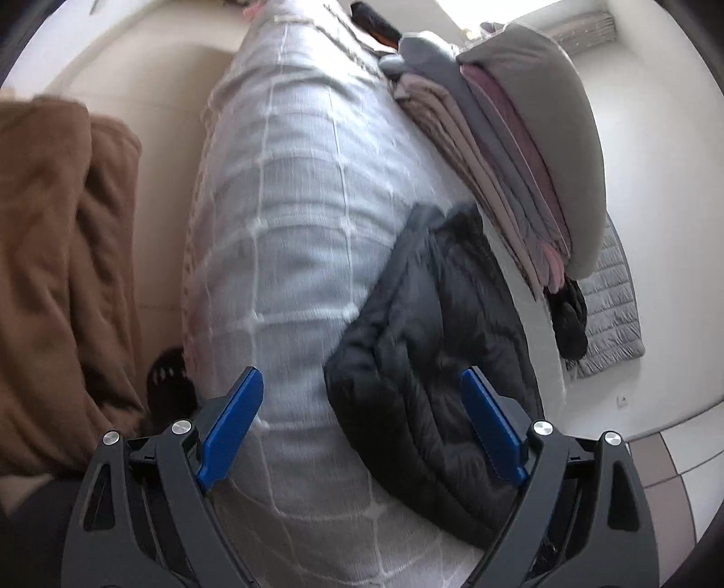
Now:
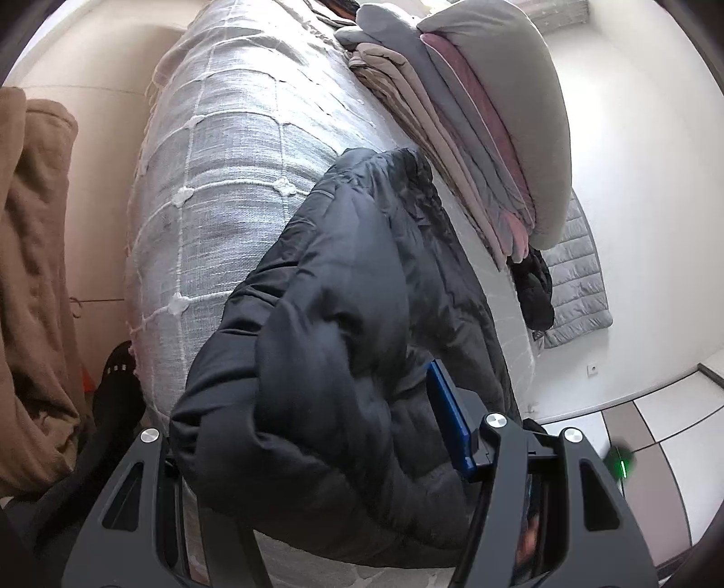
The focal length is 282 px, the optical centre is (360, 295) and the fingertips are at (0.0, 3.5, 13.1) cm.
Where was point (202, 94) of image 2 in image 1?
[268, 133]
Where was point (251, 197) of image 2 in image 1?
[321, 238]
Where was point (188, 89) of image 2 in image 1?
[253, 125]
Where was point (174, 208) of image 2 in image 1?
[250, 240]
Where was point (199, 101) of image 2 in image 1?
[266, 139]
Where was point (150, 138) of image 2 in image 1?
[213, 164]
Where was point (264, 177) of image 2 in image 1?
[330, 217]
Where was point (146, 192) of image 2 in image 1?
[216, 217]
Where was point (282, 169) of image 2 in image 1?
[345, 211]
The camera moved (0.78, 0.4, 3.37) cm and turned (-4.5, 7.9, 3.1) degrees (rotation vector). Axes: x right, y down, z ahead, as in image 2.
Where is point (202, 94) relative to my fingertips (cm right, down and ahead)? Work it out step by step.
Match in image 1: (268, 133)
Lens distortion: too large to triangulate
Depth by eye ≈ 15.9 cm
Right of the camera ≈ -12.9 cm
Down from the camera ≈ -16.5 cm
Offset = (right, down, depth) − fingertips = (-12.9, -16.5, 15.9) − (0.0, 3.5, 13.1) = (-12.9, -20.0, 2.8) cm
Would the fingertips close on that exact spot? no
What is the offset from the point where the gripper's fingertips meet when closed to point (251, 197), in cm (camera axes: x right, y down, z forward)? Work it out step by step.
Match in image 1: (321, 238)
Lens distortion: too large to triangulate
Depth by eye ≈ 15.4 cm
Right of the camera ≈ -6.5 cm
Down from the camera ≈ -5.9 cm
Offset = (right, down, depth) − fingertips = (-6.5, -5.9, 15.4) − (0.0, 3.5, 13.1) = (-6.5, -9.4, 2.3) cm
Would the fingertips close on that exact spot? no
